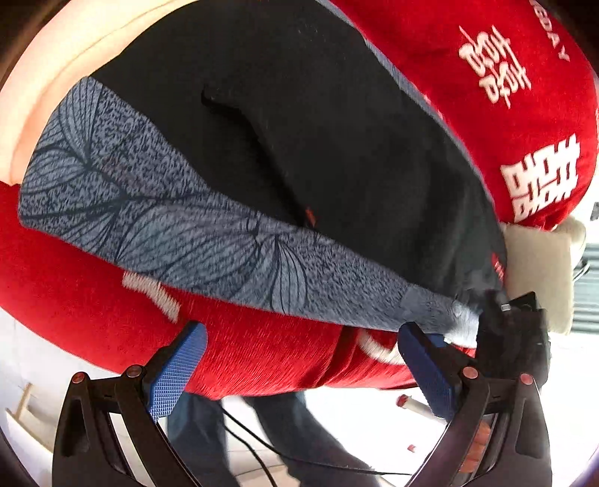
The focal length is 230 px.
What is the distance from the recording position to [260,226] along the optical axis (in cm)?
9.8

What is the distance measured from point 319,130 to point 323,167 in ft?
0.082

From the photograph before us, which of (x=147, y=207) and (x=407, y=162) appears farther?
(x=407, y=162)

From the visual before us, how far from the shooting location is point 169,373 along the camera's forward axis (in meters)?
0.072

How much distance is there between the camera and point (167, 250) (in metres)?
0.073

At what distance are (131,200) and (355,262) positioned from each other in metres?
0.117

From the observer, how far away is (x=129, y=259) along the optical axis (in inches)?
2.60

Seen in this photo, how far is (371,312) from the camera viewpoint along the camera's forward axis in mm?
145

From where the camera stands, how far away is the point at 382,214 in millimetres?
154

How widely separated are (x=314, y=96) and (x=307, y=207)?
8.1 centimetres

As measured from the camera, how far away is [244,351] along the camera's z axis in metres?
0.141

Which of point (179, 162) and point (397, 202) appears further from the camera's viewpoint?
point (397, 202)

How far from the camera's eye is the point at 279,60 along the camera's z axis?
0.364 ft

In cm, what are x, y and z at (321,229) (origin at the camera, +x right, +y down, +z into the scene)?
(1.1, -1.4, 12.1)

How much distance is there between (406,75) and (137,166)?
1.549ft

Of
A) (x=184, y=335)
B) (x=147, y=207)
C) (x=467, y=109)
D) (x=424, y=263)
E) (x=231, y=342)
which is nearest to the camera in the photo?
(x=147, y=207)

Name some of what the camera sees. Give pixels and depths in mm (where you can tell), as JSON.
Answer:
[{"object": "red blanket", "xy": [262, 356], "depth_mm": 149}, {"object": "cream cushion", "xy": [539, 270]}, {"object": "thin cable", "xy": [260, 440]}, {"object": "grey leaf-patterned waistband", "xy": [180, 225], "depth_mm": 76}]

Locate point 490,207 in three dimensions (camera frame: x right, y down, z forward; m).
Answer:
(0.483, -0.121, 0.429)
